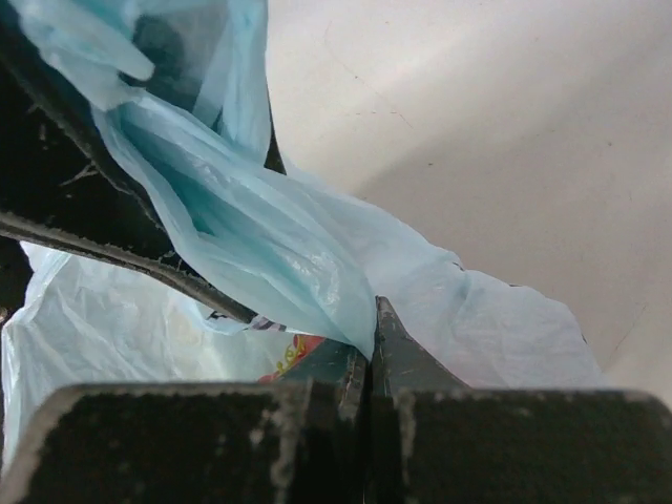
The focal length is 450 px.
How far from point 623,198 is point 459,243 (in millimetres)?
163

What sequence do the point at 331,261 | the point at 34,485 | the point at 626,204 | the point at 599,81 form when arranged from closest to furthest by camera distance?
the point at 34,485 < the point at 331,261 < the point at 626,204 < the point at 599,81

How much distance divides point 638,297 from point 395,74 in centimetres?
31.4

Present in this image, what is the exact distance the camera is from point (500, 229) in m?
0.394

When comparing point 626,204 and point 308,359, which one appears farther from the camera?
point 626,204

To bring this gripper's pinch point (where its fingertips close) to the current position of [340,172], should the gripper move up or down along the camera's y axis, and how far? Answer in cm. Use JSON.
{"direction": "up", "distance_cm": 9.2}

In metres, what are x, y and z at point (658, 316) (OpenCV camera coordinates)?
(0.270, 0.054, 0.355)

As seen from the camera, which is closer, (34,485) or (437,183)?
(34,485)

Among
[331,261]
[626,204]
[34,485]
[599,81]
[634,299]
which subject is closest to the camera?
[34,485]

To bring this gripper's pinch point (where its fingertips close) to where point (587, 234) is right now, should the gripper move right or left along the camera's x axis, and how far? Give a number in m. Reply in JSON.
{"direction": "right", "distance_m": 0.213}

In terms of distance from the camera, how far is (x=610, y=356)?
1.137ft

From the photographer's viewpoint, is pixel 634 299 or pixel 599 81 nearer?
pixel 634 299

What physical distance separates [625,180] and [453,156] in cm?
16.4

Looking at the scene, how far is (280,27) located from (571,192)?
34.9 centimetres

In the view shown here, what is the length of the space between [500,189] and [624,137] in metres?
0.143

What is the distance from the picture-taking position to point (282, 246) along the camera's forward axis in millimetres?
89

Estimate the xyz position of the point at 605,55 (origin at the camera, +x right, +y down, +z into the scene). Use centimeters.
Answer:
(28.9, -21.1, 45.9)

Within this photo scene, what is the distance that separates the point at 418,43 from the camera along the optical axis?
47.8 cm

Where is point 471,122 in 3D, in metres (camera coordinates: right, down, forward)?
(0.135, -0.128, 0.437)

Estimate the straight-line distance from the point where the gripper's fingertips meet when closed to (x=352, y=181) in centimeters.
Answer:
28.5

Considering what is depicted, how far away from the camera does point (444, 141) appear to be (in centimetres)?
43.1

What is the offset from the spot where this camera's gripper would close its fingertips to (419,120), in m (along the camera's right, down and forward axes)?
(0.071, -0.148, 0.292)

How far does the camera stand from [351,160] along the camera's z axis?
0.430 m

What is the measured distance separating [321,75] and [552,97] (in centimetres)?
23.8

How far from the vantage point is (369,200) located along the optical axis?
1.353ft

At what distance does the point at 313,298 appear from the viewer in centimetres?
9.1

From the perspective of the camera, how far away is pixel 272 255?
0.293 feet
